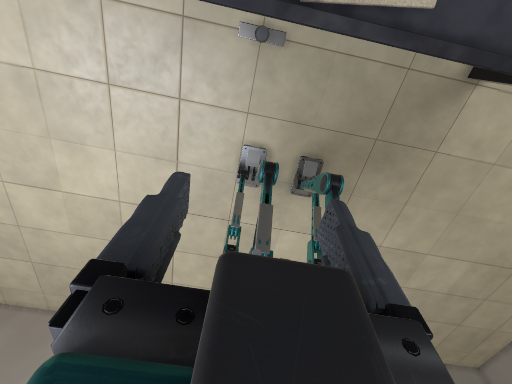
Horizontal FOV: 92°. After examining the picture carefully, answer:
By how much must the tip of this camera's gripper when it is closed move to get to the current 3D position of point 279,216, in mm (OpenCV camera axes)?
(129, 127, 1215)

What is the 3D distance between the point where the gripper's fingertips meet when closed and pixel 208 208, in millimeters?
1230

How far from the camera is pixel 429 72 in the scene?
1.00 m

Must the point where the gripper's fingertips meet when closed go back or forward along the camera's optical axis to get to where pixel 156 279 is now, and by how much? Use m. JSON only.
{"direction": "back", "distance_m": 0.050}

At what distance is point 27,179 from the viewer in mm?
1291

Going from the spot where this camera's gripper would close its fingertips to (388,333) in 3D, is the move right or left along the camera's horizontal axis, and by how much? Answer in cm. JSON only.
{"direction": "right", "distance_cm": 3.6}

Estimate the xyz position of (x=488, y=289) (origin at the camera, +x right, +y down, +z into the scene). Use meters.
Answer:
(1.526, 0.640, 1.630)

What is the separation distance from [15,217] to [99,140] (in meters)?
0.78

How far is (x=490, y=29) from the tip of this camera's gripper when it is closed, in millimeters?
386

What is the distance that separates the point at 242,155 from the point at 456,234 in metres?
1.29

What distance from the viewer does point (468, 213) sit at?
4.383 feet

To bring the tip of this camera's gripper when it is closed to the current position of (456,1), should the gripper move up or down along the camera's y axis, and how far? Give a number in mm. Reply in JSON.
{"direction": "up", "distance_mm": 233}

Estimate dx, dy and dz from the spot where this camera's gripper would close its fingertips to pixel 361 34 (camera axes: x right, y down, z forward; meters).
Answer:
(0.127, -0.199, 0.143)

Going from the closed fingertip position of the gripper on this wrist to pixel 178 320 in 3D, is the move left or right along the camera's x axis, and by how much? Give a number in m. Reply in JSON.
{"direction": "left", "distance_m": 0.020}

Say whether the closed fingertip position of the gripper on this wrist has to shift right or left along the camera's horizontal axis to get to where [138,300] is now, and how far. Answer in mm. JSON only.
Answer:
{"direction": "left", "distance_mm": 31}

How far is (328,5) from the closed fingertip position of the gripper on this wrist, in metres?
0.28

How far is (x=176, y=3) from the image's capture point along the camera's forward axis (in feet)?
2.97

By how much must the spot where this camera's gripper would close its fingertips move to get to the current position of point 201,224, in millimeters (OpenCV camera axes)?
(-311, 177, 1255)

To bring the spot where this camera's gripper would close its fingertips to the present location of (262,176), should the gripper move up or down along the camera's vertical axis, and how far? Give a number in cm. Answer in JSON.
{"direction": "up", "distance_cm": 5.4}

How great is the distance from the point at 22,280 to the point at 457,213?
273.8 centimetres
